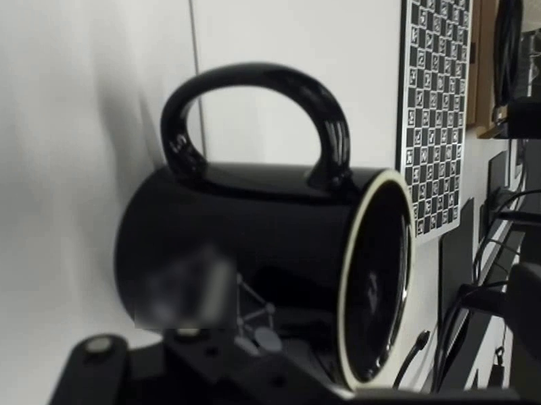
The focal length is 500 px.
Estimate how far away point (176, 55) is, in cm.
22.5
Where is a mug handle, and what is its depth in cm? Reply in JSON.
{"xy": [272, 76], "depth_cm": 16.5}
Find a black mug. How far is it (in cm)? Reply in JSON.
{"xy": [308, 226], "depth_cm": 16.3}
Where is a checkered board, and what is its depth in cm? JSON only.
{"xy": [435, 42], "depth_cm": 56.5}
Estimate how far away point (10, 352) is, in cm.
16.9
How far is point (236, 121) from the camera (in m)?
0.268
